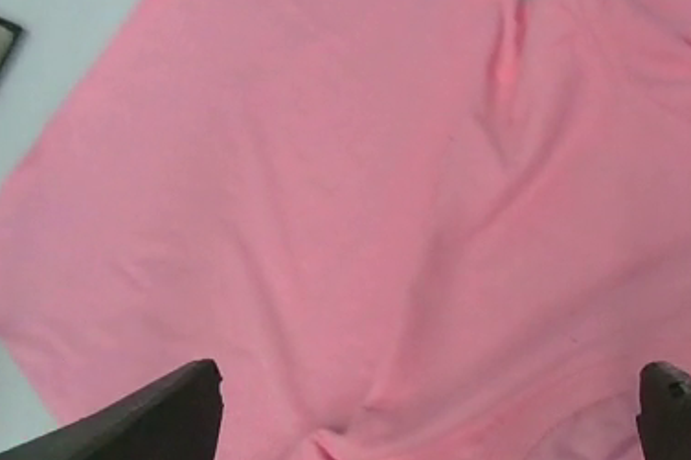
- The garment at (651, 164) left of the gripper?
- No
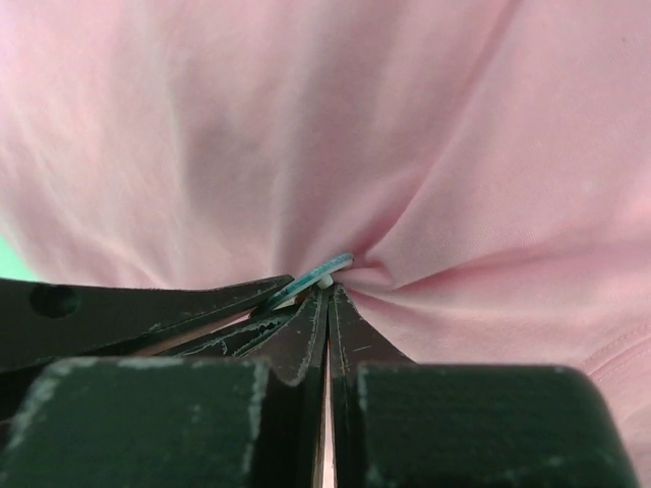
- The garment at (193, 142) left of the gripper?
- Yes
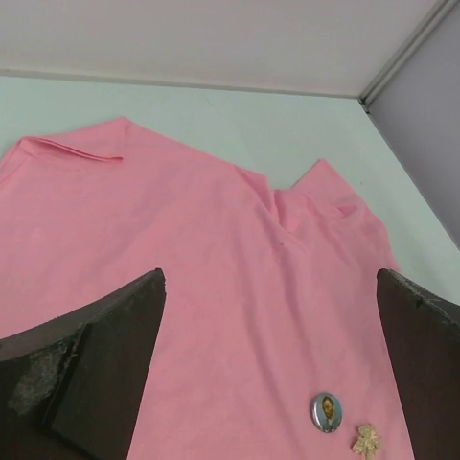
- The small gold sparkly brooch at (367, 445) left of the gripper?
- No
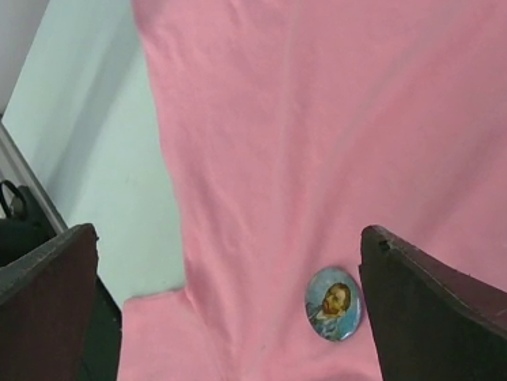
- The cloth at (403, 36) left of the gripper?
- No
